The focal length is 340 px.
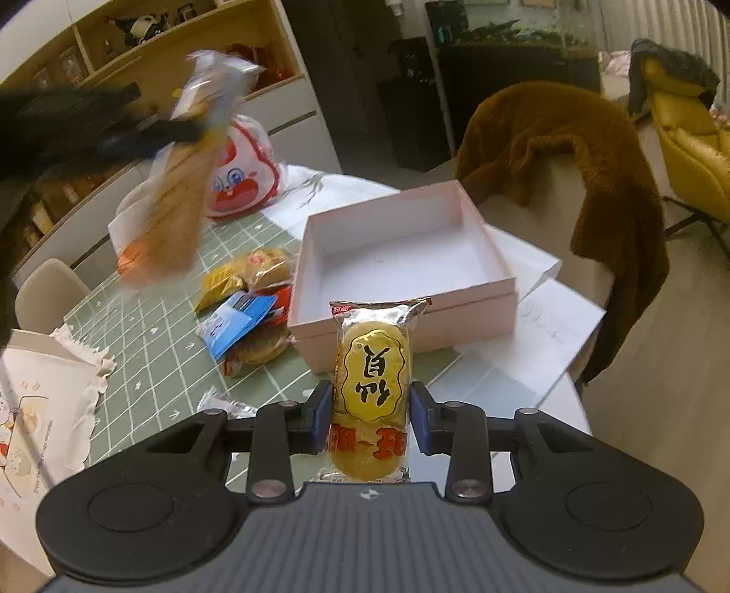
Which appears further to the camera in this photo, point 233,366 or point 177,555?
point 233,366

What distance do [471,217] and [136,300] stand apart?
0.604m

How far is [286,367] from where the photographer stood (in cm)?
34.1

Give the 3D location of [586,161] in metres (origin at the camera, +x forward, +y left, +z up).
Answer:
(0.447, -0.361, 0.251)

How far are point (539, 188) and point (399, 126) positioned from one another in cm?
198.0

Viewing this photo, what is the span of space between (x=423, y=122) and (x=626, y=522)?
8.287 feet

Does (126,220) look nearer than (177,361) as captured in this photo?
No

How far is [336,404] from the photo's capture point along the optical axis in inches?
4.74

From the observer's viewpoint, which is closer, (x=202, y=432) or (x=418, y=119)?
(x=202, y=432)

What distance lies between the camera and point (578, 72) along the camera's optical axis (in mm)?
1241

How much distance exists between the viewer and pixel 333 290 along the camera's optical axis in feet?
1.326

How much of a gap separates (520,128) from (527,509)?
2.404 feet

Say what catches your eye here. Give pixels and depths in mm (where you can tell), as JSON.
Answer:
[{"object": "box", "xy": [495, 269]}, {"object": "red-and-white rabbit bag", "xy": [242, 178], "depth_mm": 596}, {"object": "brown fur throw", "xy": [593, 164], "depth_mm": 441}, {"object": "green grid mat", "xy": [151, 347], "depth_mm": 429}, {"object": "yellow cake", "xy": [371, 388], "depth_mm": 119}, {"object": "table", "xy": [151, 319], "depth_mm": 482}]

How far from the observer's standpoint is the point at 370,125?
2808 millimetres

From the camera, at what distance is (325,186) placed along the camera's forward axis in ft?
2.024

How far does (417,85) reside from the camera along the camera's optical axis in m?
1.938

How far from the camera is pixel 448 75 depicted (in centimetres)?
186.3

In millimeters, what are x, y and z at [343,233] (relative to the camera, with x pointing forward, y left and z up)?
(436, 36, 101)
